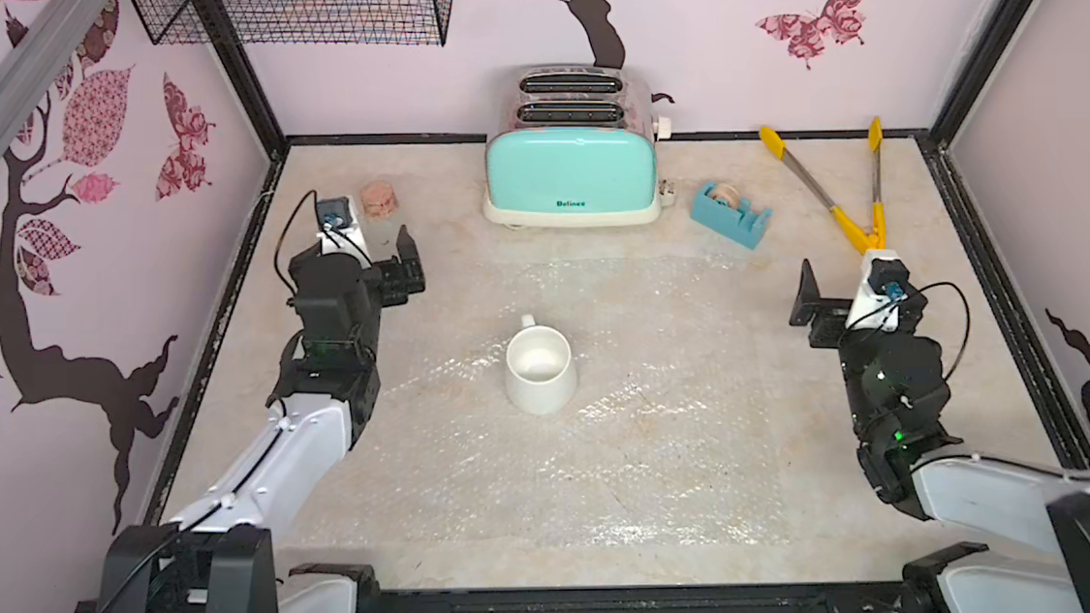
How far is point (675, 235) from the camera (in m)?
1.105
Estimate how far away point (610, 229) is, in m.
1.103
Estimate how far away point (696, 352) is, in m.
0.975
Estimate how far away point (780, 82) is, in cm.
120.5
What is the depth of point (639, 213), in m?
1.083
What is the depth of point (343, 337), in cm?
65.0
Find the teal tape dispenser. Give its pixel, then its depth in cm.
(721, 209), 107.2 cm
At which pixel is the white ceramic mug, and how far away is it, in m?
(540, 376), 0.849 m
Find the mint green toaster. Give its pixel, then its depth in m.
(576, 144), 0.983 m
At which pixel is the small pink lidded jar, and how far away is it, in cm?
(380, 201), 100.2 cm
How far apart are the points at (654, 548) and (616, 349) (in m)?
0.255
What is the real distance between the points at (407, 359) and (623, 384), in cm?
29.8
